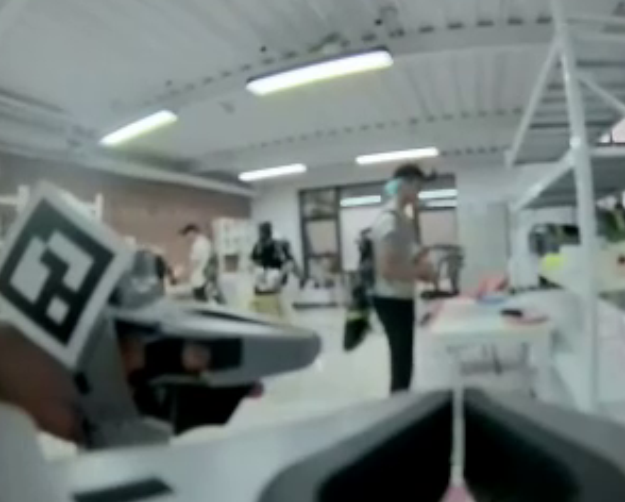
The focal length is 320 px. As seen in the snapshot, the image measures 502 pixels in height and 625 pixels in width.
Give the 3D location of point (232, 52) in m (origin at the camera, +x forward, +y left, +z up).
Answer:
(2.712, 0.805, 1.677)

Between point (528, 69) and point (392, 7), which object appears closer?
point (392, 7)

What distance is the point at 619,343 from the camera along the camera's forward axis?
97.4 cm

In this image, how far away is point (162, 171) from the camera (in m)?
5.273

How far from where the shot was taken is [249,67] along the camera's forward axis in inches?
116.38

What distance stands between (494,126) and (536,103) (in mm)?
2760

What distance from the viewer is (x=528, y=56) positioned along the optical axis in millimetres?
2164

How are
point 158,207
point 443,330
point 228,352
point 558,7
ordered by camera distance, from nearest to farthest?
point 228,352 < point 558,7 < point 443,330 < point 158,207

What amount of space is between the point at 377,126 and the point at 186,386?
4.406 metres

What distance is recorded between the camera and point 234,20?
7.484ft

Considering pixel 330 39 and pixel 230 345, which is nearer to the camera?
pixel 230 345

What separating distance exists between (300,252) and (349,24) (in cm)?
315.4

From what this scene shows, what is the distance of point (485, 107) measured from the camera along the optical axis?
335.2 cm

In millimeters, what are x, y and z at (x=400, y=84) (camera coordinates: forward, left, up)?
(3070, -809, 1765)

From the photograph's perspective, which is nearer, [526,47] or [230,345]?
[230,345]

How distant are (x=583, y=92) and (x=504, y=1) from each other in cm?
124.8

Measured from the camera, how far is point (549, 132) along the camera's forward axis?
1.492m

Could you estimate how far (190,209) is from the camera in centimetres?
549.4

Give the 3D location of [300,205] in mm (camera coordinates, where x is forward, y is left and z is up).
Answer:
(4797, 180, 650)

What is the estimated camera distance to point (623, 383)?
2.307 feet

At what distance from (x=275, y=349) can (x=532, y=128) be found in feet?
6.337

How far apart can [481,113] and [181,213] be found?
4779 mm

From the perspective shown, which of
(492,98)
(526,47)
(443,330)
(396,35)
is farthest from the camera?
(492,98)
